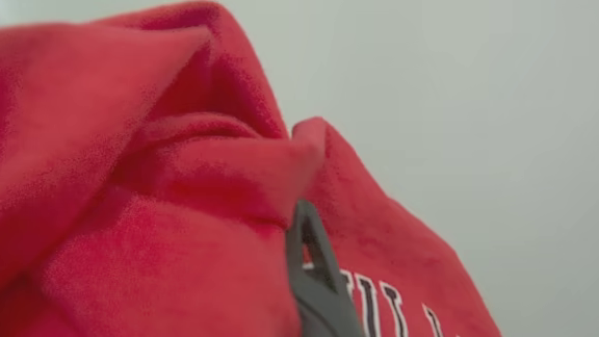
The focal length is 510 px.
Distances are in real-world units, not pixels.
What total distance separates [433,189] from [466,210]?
0.042 metres

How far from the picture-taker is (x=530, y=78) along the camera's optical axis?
0.471 meters

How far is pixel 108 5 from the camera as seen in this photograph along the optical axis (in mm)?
710

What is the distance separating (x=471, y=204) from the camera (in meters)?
0.552

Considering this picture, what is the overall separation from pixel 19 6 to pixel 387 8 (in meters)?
0.638

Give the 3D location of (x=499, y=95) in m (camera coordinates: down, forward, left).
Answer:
(-0.070, 0.491, -0.188)

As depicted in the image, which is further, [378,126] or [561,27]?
[378,126]

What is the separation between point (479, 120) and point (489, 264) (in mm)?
170

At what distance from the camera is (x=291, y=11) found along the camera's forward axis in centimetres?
56.9

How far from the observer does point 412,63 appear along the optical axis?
0.523 metres

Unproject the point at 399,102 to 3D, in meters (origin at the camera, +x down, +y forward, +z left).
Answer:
(-0.071, 0.547, -0.103)

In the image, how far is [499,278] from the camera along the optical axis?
57.1 centimetres

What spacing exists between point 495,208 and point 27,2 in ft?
2.511

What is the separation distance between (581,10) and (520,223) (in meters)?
0.216

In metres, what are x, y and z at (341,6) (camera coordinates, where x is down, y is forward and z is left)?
(-0.170, 0.537, -0.040)

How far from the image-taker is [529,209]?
0.521 m

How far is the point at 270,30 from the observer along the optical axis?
23.36 inches

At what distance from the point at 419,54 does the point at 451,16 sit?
0.161ft

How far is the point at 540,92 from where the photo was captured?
0.472 metres
